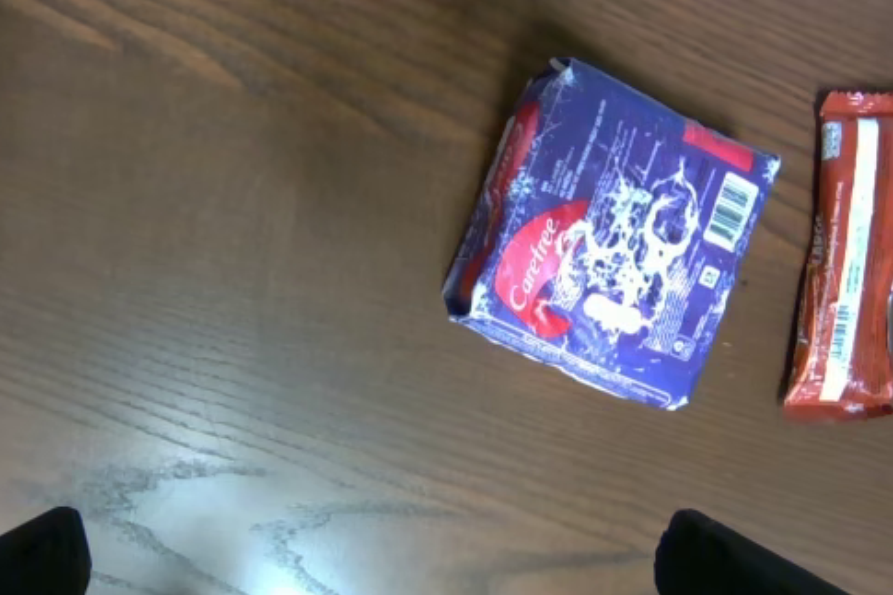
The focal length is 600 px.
Is the purple packet inside 290 millimetres of the manipulator's finger tips? Yep.
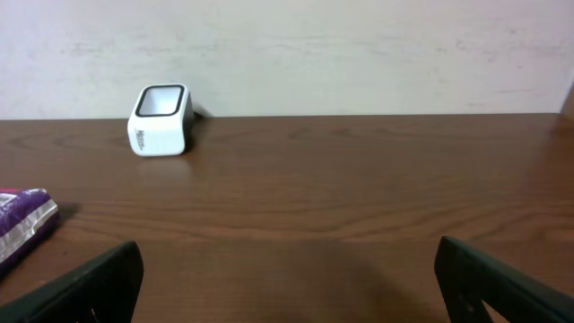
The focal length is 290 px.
Is the purple packet inside 500 millimetres of the manipulator's finger tips? Yep.
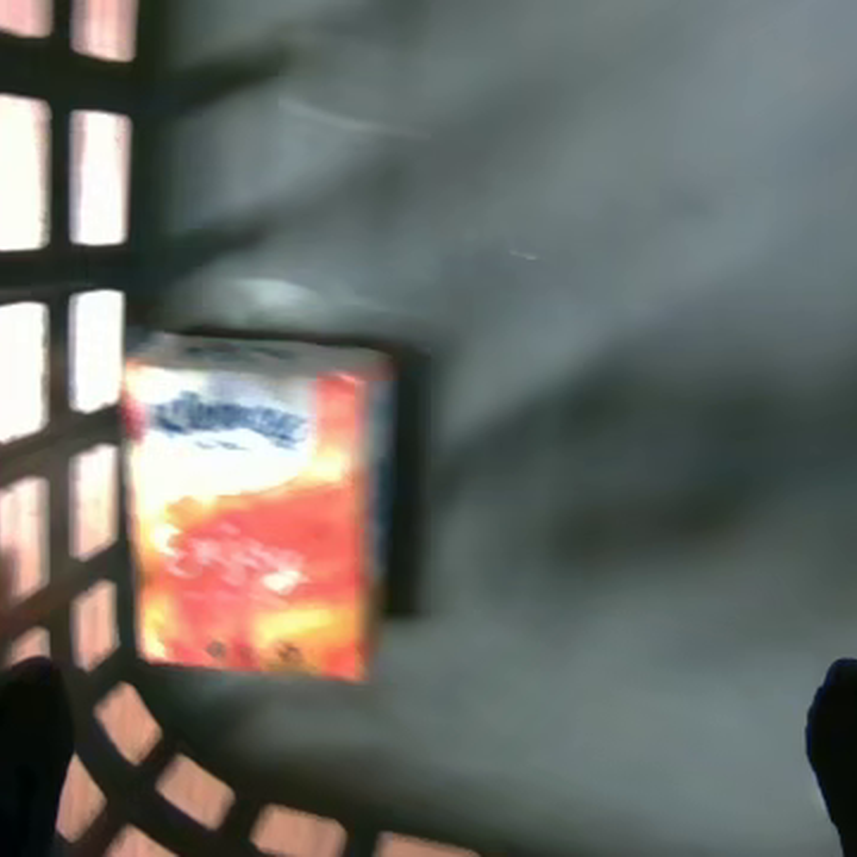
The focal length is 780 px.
Is the red packet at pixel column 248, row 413 inside 200 millimetres of the manipulator's finger tips? Yep.
